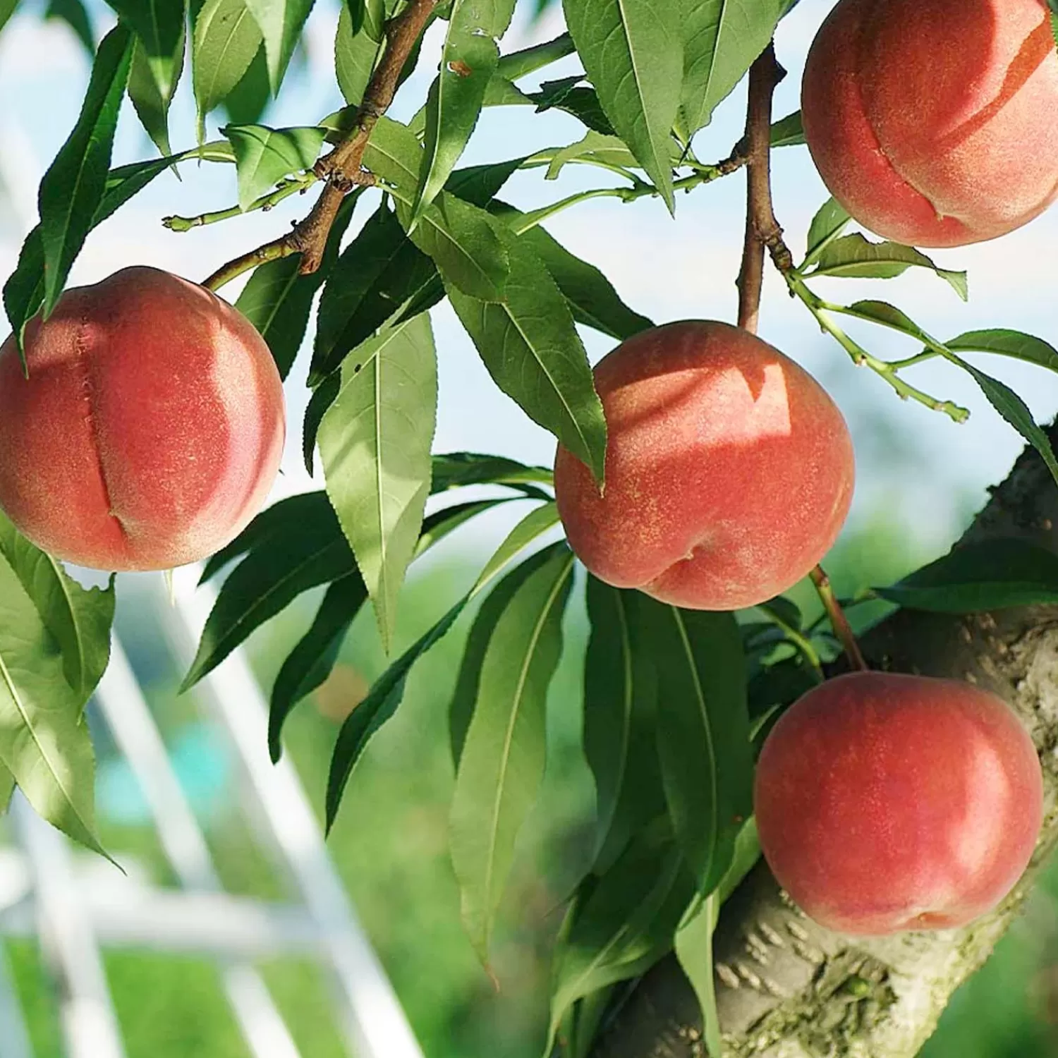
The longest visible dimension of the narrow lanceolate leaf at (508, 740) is 0.13 meters.
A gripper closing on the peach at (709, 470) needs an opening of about 0.07 meters.
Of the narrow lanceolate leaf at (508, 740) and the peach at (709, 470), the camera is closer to the peach.
